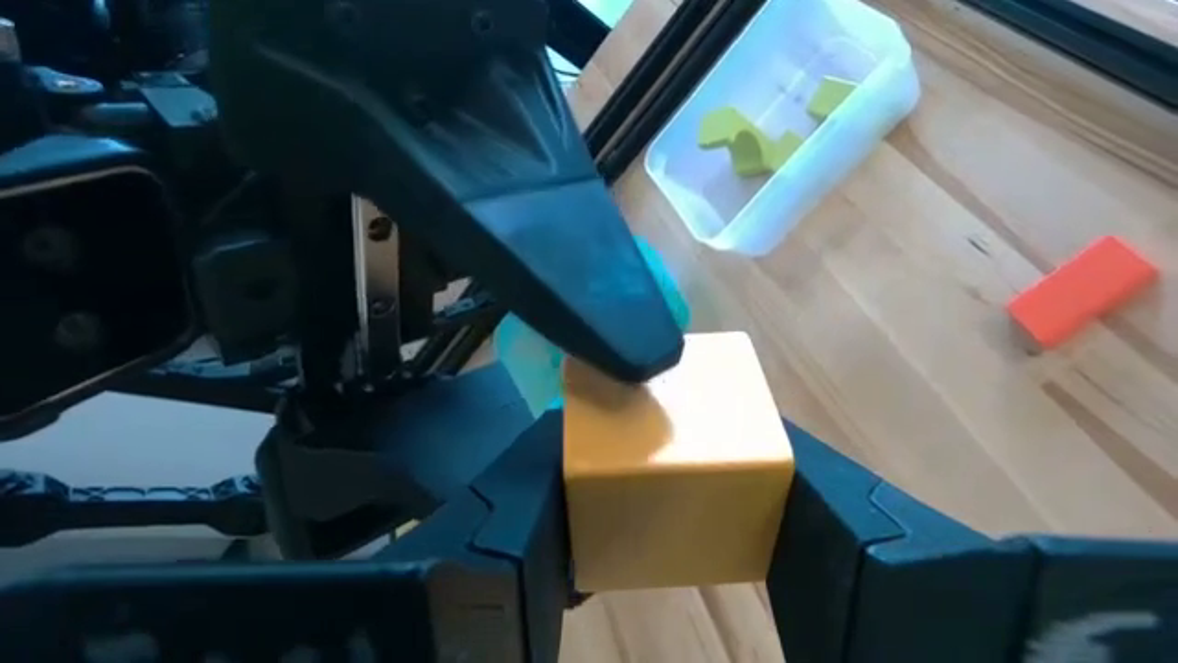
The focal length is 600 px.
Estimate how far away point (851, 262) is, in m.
0.429
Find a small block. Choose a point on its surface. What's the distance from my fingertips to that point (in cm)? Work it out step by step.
Where the fingertips would meet: at (657, 434), depth ≈ 10.9 cm
Small block: at (676, 441), depth ≈ 8.3 cm
Forward = object depth − fingertip depth = 8.3 − 10.9 = -2.6 cm
Right of the fingertips ≈ 0.0 cm
Down from the fingertips ≈ -0.3 cm
Distance = √(forward² + right² + down²) = √((-2.6)² + 0.0² + (-0.3)²) = 2.6 cm
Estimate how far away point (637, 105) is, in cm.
62.3
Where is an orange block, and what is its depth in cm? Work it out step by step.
Position in the image: (1107, 275)
Edge pixels: (1064, 263), (1099, 315)
Span in pixels = √((1099 − 1064)² + (315 − 263)²) = 63 px
Physical span ≈ 3.2 cm
Depth = focal length × physical span / span in pixels = 600 × 3.2 / 63 = 30.5 cm
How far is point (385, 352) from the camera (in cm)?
15.2
